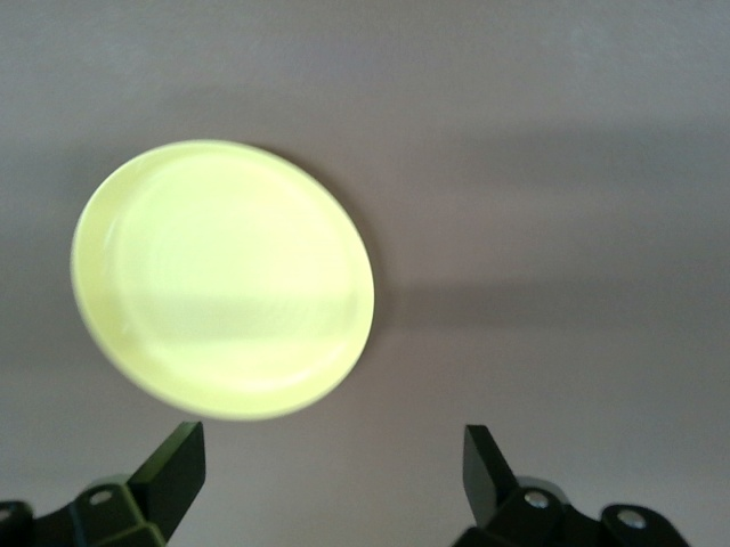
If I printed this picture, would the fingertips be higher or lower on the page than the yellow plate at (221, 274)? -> Lower
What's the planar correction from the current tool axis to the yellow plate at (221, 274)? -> Left by 3.2 in and up by 1.8 in
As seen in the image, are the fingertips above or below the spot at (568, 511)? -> Above
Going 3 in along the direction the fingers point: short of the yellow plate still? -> Yes
